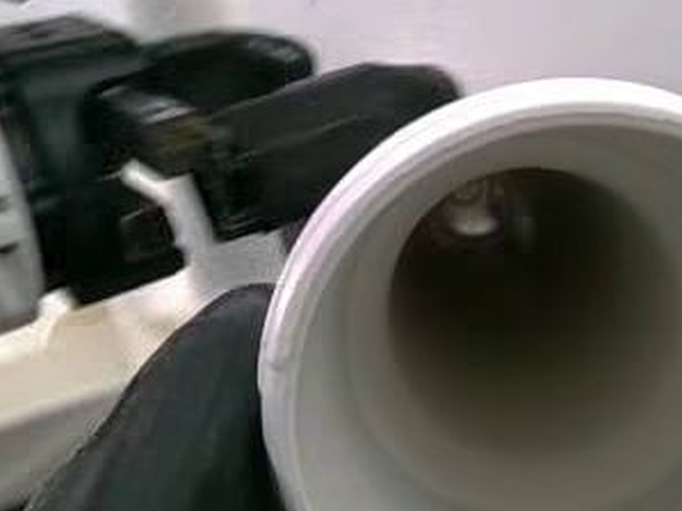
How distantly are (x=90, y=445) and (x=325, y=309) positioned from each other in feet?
0.06

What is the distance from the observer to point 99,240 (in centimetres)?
19.2

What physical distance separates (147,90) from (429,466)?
126mm

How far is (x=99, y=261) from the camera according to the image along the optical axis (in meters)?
0.19

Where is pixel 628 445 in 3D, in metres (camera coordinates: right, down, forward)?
(0.030, 0.020, 0.094)

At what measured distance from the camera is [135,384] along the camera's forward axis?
76 millimetres

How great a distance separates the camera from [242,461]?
6.8cm

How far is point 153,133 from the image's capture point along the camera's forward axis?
177mm

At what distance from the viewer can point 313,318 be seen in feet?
0.22

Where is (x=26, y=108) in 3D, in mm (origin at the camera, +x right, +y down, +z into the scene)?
(-59, -28, 186)

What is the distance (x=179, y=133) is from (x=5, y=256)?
0.04 meters

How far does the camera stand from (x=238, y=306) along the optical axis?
8.2cm

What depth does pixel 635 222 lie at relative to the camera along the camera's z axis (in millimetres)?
104

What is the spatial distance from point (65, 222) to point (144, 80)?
34 mm

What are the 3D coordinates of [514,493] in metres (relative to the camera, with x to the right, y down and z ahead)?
(0.018, 0.024, 0.093)

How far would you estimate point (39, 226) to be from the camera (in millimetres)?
187
